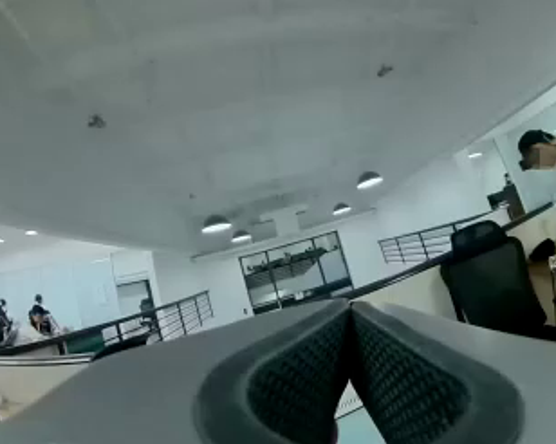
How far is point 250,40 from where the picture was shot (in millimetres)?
2596

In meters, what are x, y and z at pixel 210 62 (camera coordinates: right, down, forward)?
(-0.855, -1.781, 2.829)

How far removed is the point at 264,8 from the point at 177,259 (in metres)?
6.223

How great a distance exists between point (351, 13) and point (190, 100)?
7.639 feet

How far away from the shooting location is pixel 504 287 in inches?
47.30

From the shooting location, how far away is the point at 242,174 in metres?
5.989

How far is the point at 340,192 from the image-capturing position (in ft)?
25.474

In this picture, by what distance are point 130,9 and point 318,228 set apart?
22.948ft

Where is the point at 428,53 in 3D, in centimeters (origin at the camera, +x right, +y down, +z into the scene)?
(218.9, -251.9, 312.7)

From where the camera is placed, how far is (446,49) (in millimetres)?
3061

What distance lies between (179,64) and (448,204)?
214.36 inches

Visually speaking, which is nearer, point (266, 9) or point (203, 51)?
point (266, 9)

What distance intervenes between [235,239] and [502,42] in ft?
22.672

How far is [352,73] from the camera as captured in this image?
342.2 cm

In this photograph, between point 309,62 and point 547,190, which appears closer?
point 309,62

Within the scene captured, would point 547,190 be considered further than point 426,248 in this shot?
No

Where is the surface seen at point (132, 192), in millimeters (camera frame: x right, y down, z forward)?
(-2521, -438, 4646)

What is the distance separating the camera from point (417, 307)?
1453mm

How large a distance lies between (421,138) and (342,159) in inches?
79.44

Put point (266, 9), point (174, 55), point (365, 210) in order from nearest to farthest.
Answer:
point (266, 9) → point (174, 55) → point (365, 210)

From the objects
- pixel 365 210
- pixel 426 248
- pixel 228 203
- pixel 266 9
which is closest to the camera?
pixel 266 9

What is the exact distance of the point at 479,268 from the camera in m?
1.287

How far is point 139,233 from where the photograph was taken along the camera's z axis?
4908 millimetres
